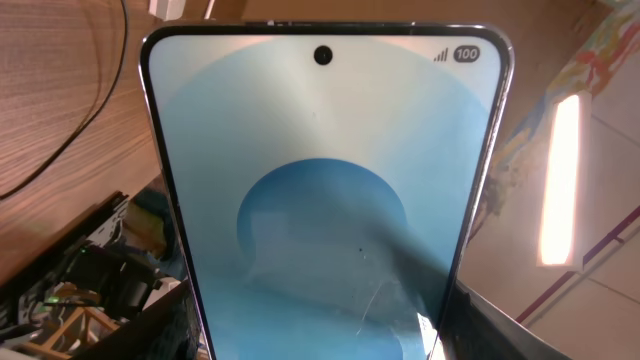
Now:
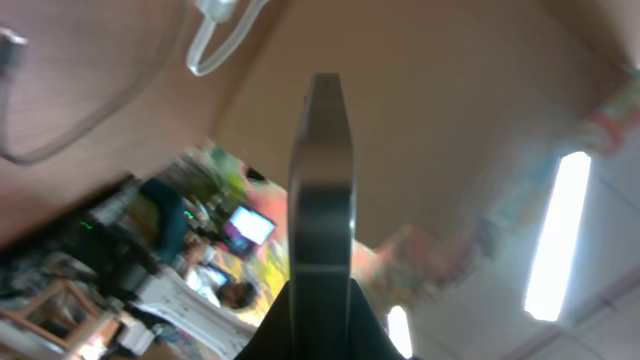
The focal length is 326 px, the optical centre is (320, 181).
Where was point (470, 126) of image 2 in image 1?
hidden
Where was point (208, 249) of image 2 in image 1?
hidden
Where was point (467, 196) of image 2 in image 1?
hidden
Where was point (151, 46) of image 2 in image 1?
[108, 59]
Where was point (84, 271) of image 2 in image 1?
[86, 295]
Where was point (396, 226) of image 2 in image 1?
hidden
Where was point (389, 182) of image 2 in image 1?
hidden
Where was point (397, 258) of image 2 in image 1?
hidden
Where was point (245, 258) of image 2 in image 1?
hidden
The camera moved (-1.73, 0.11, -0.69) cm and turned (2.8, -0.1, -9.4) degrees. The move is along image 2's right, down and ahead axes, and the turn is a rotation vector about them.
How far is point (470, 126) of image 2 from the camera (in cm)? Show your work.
Match in image 1: hidden, so can't triangulate
Estimated depth ≈ 85.8 cm
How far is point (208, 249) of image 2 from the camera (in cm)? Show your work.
Match in image 1: hidden, so can't triangulate
Estimated depth ≈ 258.7 cm
